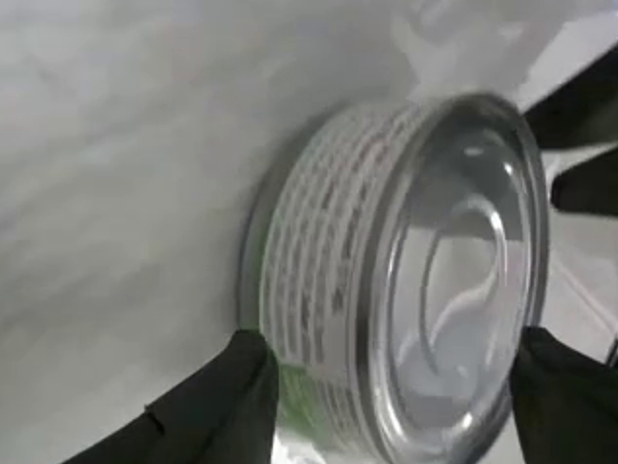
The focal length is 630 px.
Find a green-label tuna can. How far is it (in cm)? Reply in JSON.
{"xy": [394, 264], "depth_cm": 11.7}
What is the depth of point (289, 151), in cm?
14.0
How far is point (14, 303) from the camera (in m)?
0.096
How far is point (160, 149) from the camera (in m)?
0.113
